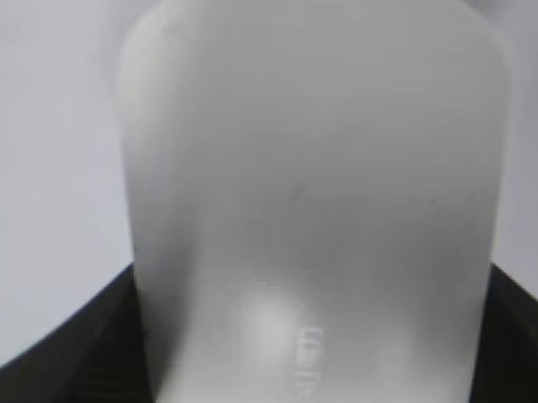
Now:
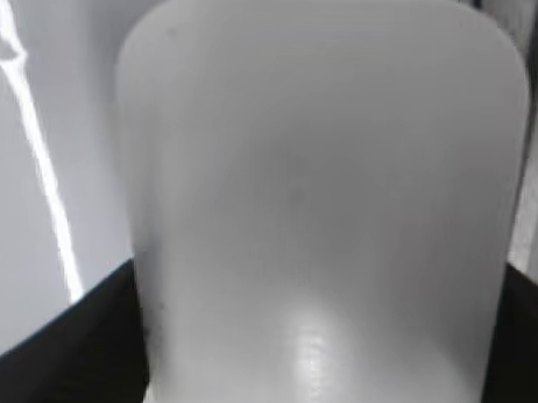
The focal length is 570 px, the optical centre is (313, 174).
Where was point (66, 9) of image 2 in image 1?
[518, 76]
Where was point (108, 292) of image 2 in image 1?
on the gripper
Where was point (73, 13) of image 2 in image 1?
[521, 79]
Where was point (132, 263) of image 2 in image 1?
on the gripper
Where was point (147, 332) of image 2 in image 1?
on the gripper
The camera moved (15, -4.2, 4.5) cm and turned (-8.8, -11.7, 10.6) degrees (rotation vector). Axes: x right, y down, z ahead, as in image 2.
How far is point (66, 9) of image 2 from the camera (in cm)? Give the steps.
In image 1: (518, 76)
Lens distortion: small
With the camera's turn undone = (518, 76) rotated by (8.8, 11.7, -10.6) degrees = (641, -87)
Parallax in x = 641 − 66 = 575 px
Pixels from centre = 641 − 313 = 328 px
Depth = (focal length × move right − pixels from centre × move ahead) ÷ parallax = (570 × 15 − 328 × 4.5) ÷ 575 = (8550 − 1476) ÷ 575 = 7074 ÷ 575 = 12.3 cm
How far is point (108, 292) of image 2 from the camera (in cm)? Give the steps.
In image 1: it moves with the camera, so can't triangulate
Depth ≈ 9.8 cm
